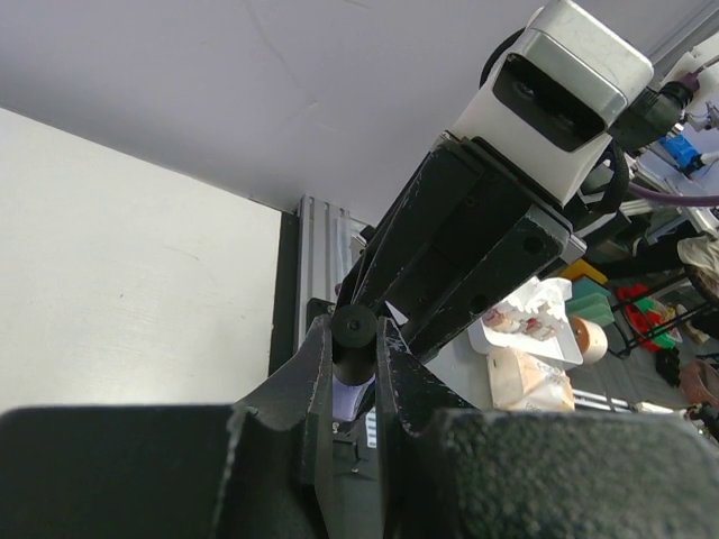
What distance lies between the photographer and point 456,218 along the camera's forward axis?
0.199 m

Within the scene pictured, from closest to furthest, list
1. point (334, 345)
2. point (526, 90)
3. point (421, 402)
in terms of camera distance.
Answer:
point (421, 402)
point (334, 345)
point (526, 90)

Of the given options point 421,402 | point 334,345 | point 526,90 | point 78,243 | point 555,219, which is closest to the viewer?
point 421,402

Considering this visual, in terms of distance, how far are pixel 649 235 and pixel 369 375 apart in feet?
10.130

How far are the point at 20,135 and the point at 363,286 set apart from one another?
0.566 metres

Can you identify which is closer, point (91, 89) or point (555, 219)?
point (555, 219)

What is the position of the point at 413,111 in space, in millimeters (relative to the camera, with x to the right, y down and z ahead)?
(75, -238, 634)

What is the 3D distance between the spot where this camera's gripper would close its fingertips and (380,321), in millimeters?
14

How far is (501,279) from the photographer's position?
0.605ft

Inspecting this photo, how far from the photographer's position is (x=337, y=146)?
67.5 centimetres

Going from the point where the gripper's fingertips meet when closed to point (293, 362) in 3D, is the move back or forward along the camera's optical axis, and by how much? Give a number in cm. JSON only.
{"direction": "back", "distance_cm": 4.6}

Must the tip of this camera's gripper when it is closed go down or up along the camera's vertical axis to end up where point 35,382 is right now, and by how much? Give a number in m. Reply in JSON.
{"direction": "down", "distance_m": 0.082}

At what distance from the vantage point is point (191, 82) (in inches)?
22.83

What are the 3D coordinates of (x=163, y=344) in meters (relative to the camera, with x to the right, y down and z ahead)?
(-0.223, 0.076, 0.492)

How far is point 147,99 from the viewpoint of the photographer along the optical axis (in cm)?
59.4

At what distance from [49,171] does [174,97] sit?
0.182 meters

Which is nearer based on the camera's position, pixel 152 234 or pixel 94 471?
pixel 94 471

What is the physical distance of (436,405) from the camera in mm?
77

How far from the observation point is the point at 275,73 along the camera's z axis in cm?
57.8

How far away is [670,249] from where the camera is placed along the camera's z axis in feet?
7.809

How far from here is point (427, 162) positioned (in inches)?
7.17

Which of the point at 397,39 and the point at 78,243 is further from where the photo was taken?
the point at 397,39

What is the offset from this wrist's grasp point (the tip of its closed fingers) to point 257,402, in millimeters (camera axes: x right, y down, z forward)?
(-17, 6, -70)

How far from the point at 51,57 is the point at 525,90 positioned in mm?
624

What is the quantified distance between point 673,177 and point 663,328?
3.008 ft

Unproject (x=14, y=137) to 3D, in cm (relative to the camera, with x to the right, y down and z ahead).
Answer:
(-42.2, -16.8, 52.8)

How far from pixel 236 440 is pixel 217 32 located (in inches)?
23.90
